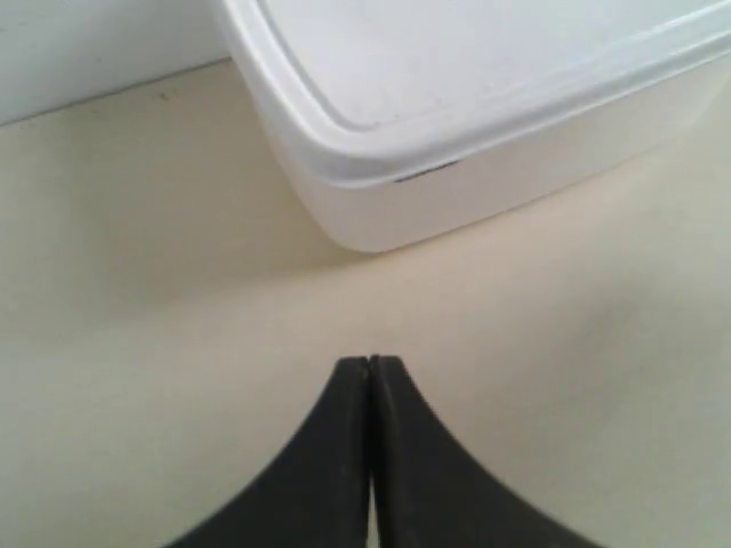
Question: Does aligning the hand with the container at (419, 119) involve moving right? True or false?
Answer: True.

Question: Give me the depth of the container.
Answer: 6.5 inches.

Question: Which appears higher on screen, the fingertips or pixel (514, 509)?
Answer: The fingertips.

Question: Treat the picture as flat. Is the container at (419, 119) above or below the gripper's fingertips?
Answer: Above.

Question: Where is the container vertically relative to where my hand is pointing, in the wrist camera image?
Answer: 1.9 inches up.

